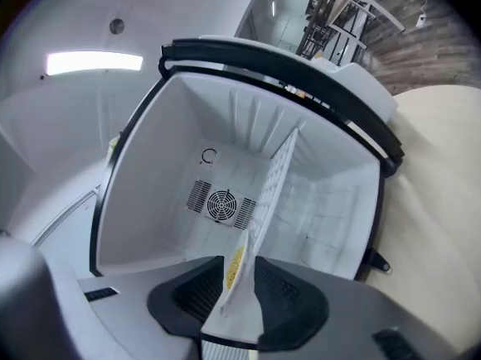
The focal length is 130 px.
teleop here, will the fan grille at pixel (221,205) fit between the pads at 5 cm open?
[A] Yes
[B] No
[B] No
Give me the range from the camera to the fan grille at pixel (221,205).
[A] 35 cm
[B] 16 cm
[A] 35 cm
